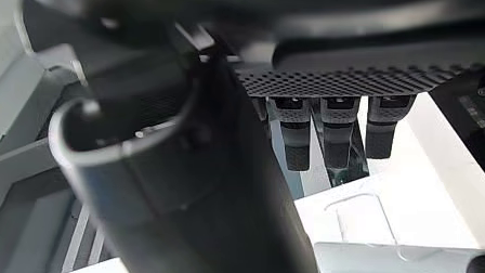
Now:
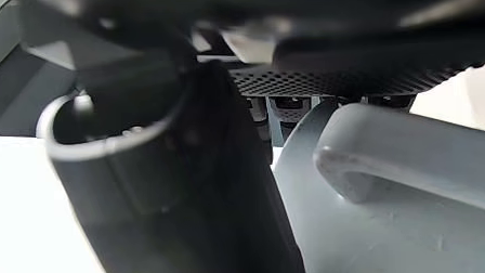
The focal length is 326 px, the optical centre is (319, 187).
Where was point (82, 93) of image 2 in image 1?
on the gripper
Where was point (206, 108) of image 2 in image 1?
on the gripper
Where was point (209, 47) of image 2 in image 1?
on the gripper
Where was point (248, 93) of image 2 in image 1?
on the gripper
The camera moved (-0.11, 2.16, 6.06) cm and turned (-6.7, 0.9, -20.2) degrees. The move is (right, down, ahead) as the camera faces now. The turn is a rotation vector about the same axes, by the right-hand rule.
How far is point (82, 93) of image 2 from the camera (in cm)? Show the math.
In image 1: it moves with the camera, so can't triangulate
Estimated depth ≈ 5.1 cm
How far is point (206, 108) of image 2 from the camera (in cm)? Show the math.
In image 1: it moves with the camera, so can't triangulate
Estimated depth ≈ 5.0 cm
